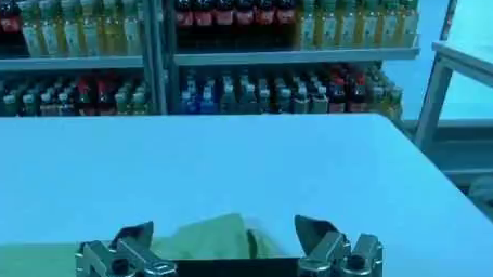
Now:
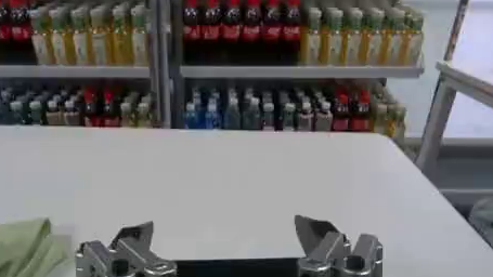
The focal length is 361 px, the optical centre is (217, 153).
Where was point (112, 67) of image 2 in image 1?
[104, 58]
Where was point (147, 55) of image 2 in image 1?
[140, 44]
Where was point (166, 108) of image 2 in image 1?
[161, 98]
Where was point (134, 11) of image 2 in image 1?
out of view
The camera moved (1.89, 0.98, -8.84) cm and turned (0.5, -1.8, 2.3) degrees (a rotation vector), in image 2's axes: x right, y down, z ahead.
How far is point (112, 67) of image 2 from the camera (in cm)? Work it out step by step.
Match in image 1: (104, 58)
Lens distortion: small
With the camera's turn undone = (104, 58) rotated by (-0.5, 1.8, -2.3) degrees = (113, 67)
Disparity in x = 113 - 112 = 1 px, too small to triangulate
Estimated depth: about 131.7 cm
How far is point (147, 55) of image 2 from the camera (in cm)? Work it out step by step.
Match in image 1: (140, 44)
Lens distortion: small
With the camera's turn undone = (140, 44) rotated by (-0.5, 1.8, -2.3) degrees = (148, 51)
Disparity in y = 51 - 55 = -4 px, too small to triangulate
Estimated depth: about 131.5 cm
